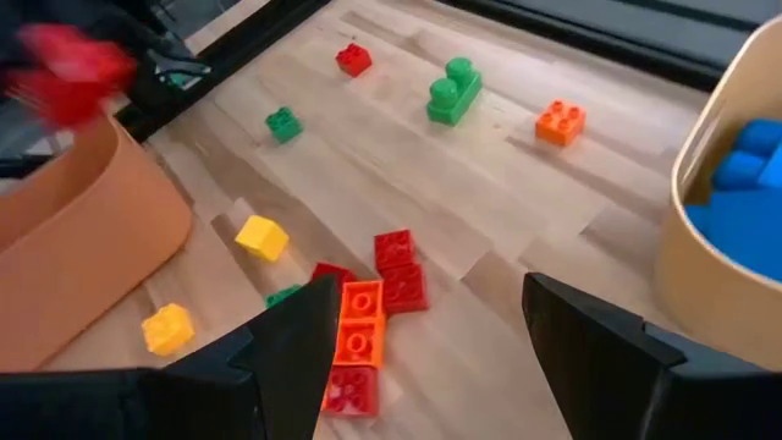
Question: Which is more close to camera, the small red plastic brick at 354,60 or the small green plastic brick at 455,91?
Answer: The small green plastic brick.

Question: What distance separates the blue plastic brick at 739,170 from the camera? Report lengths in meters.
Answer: Roughly 0.245 meters.

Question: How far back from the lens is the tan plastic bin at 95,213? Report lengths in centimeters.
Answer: Roughly 32.5 centimeters.

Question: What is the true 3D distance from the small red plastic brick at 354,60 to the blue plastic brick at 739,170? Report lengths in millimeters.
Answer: Roughly 395 millimeters.

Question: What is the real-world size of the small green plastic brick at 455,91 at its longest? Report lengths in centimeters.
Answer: Roughly 6.6 centimeters.

